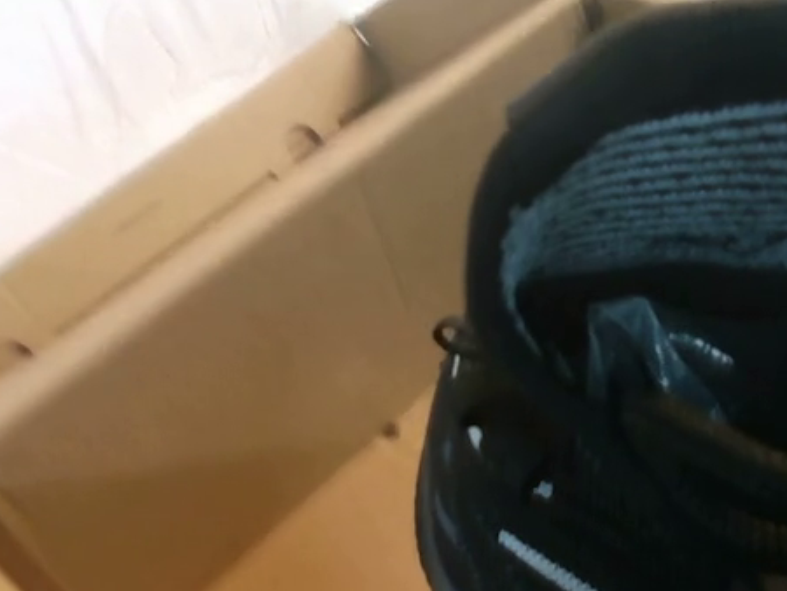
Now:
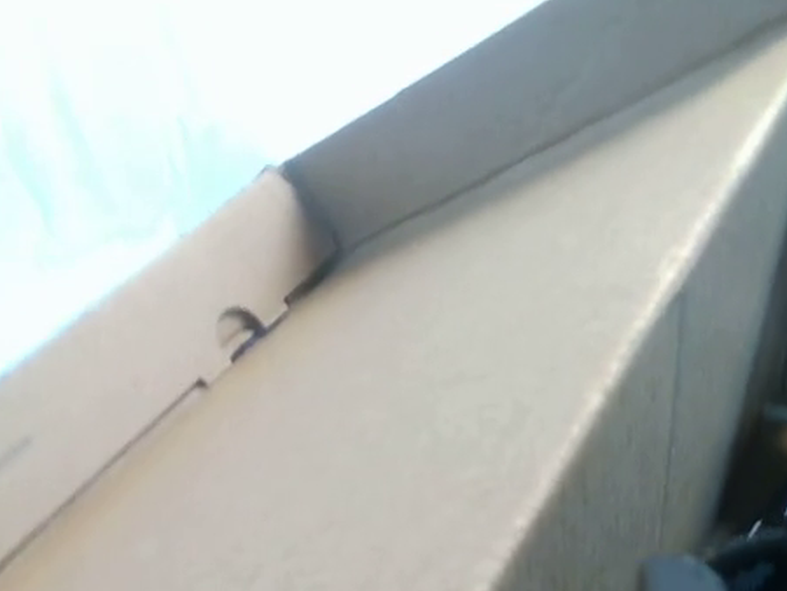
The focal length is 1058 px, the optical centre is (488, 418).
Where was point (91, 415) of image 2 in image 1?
[200, 187]
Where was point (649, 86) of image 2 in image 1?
out of view
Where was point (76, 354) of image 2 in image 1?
[193, 149]
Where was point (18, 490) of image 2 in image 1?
[155, 227]
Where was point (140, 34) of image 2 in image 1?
out of view
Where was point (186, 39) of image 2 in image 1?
out of view
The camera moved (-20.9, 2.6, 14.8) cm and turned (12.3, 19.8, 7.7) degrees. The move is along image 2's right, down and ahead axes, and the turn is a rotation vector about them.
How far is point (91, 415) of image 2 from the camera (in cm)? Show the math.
In image 1: (200, 187)
Lens distortion: small
Without the rotation = (200, 187) rotated by (-12.3, -19.8, -7.7) degrees = (-260, 473)
Shift in x = -260 - 91 = -351 px
Pixels from centre = -260 - 488 = -748 px
Depth = (focal length × move right - pixels from centre × move ahead) / shift = (1058 × (-20.9) - (-748) × 14.8) / (-351) = (-22112.2 - (-11070.4)) / (-351) = -11041.8 / (-351) = 31.5 cm
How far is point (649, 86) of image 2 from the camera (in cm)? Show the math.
In image 1: out of view, so can't triangulate
Estimated depth ≈ 30.5 cm
